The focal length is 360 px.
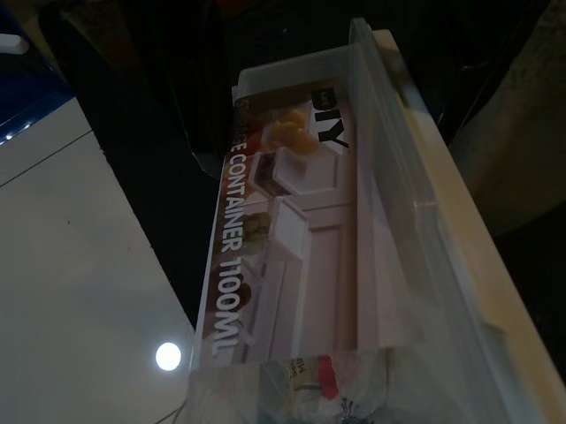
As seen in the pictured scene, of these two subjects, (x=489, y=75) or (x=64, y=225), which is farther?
(x=64, y=225)

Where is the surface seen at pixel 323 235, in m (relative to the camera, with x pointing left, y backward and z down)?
(-0.010, -0.085, 0.006)

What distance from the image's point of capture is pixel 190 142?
8.8 centimetres

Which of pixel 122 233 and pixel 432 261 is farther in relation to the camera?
pixel 122 233

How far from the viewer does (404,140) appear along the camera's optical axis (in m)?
0.077

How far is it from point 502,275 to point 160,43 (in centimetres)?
7.3

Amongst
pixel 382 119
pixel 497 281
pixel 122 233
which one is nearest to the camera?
pixel 497 281

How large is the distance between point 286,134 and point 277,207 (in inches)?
0.95

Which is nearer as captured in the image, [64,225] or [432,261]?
[432,261]

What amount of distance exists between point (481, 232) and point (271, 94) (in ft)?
0.245

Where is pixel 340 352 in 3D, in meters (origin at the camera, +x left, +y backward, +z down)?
(-0.011, -0.071, 0.028)

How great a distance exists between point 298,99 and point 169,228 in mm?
311

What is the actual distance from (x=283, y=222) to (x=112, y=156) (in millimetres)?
362

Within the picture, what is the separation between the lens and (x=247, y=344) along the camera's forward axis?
70 millimetres

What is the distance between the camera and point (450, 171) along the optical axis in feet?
0.232

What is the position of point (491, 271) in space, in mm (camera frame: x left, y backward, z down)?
(-36, -62, 11)

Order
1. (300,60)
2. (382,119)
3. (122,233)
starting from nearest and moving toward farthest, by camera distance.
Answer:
(382,119) → (300,60) → (122,233)

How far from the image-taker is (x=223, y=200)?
89mm

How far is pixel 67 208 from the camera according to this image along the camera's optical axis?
0.388 meters

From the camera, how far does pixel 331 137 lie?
3.94 inches

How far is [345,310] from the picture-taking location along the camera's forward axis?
2.97 inches

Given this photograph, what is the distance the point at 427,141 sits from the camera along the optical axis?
0.241 feet
